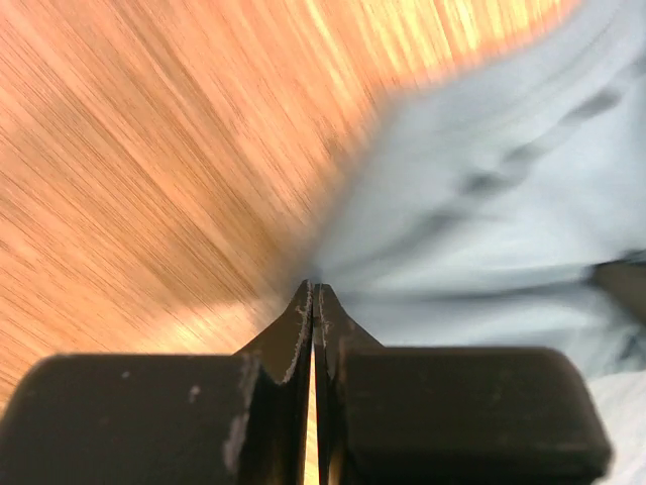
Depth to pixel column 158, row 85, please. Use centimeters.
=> 10.9 cm
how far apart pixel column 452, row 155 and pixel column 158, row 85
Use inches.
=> 4.1 in
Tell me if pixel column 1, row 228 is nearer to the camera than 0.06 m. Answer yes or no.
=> no
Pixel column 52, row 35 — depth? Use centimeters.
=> 9.7 cm
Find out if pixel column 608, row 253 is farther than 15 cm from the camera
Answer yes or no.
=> yes
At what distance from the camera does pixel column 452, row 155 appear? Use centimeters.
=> 15.1 cm
